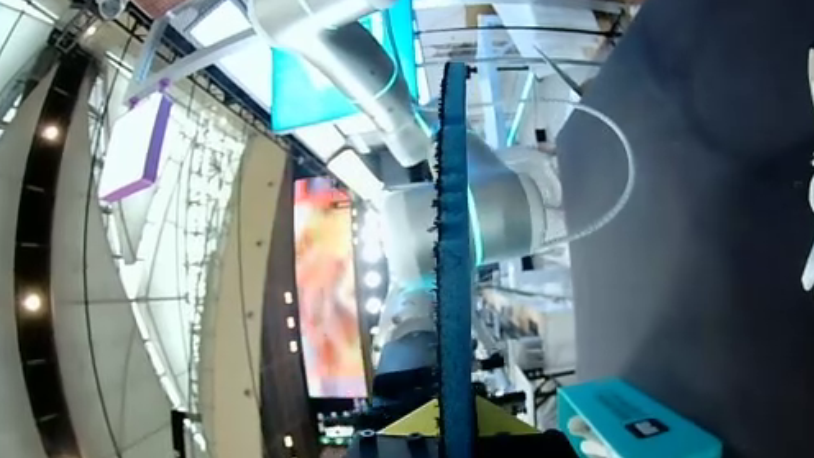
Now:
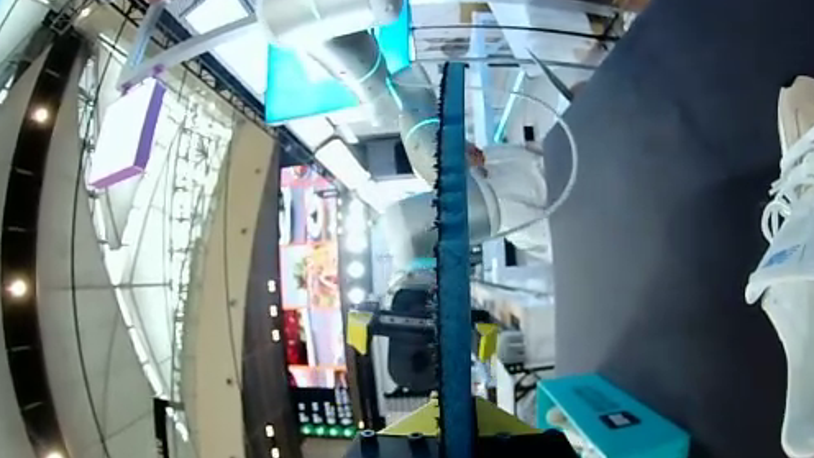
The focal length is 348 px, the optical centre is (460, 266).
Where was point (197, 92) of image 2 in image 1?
[208, 108]
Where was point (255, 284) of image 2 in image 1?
[271, 296]
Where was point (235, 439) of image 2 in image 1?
[253, 449]
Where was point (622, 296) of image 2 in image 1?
[645, 295]
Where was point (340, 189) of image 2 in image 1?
[354, 199]
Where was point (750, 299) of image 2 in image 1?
[807, 285]
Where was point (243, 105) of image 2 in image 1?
[253, 118]
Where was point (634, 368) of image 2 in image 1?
[660, 372]
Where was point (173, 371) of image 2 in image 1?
[190, 383]
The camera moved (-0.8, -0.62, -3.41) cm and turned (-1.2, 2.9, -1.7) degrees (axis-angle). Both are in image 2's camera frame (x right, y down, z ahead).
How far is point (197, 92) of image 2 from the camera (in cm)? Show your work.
In image 1: (208, 108)
Lens distortion: too large to triangulate
Depth by eye ~ 349.7 cm
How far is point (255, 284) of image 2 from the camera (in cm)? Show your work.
In image 1: (271, 296)
Lens distortion: too large to triangulate
Depth by eye ~ 523.2 cm
